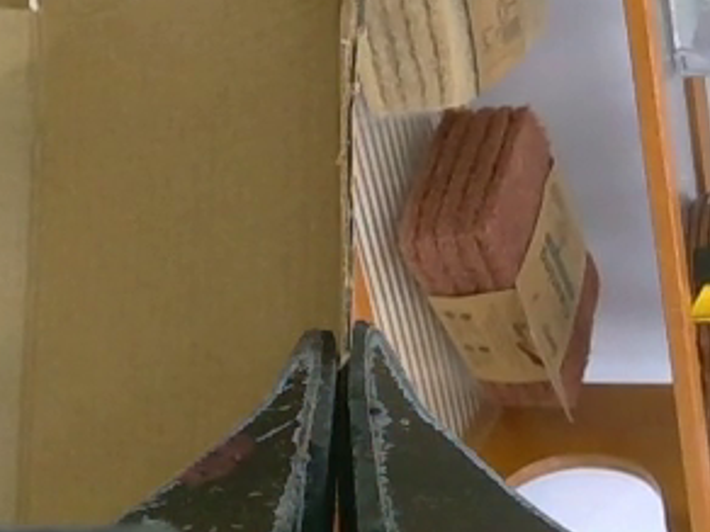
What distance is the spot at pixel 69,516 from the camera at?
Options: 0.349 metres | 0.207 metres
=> 0.207 metres
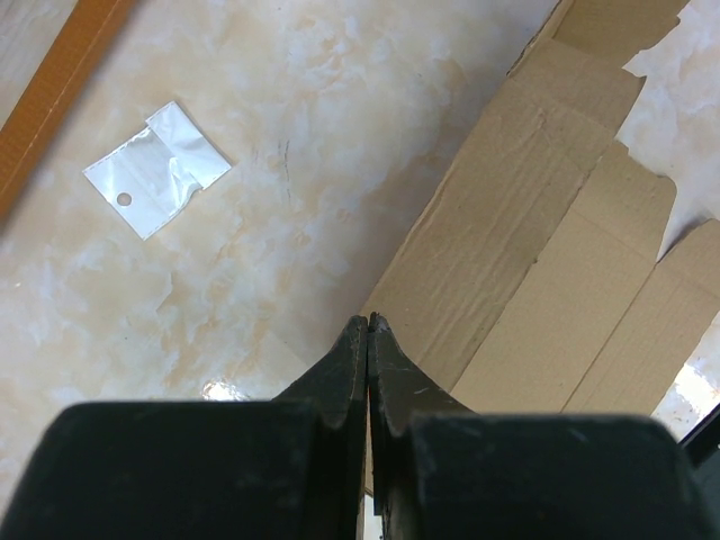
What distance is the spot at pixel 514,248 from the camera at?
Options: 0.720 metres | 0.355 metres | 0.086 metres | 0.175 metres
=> 0.175 metres
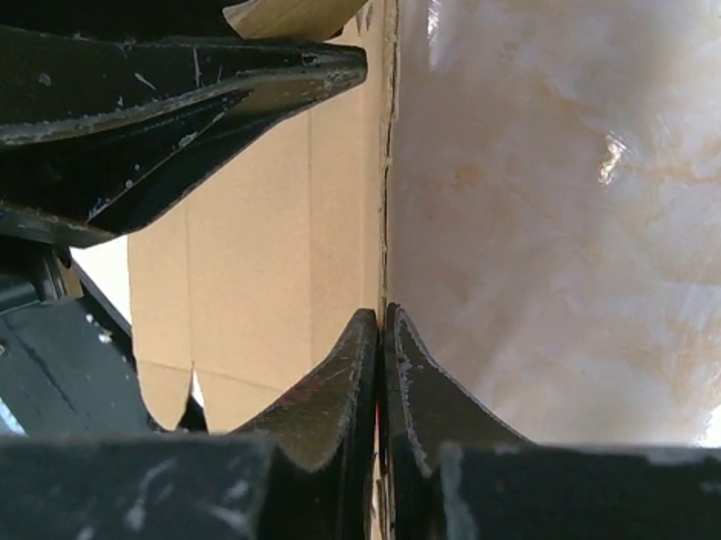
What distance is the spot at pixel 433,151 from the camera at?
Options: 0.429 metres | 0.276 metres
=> 0.276 metres
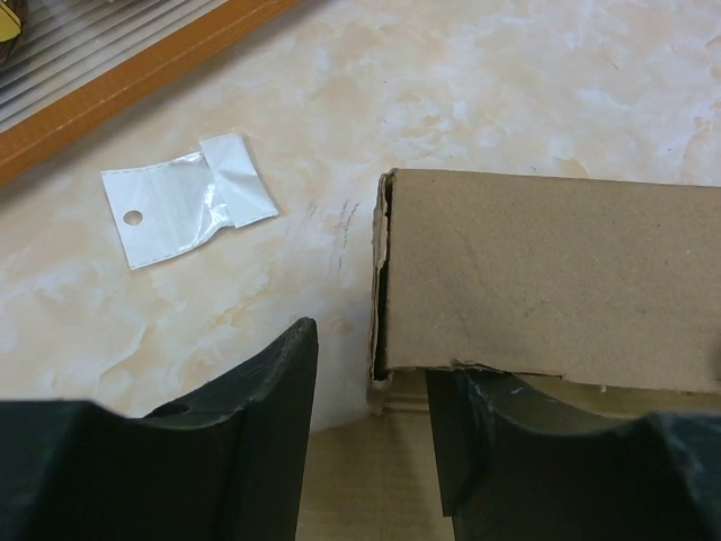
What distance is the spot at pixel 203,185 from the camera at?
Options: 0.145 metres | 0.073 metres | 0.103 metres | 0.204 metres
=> 0.204 metres
